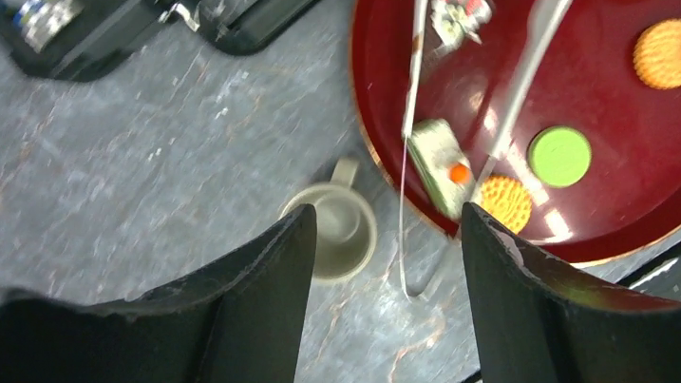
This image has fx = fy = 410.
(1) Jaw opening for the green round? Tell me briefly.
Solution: 47 mm, roughly.
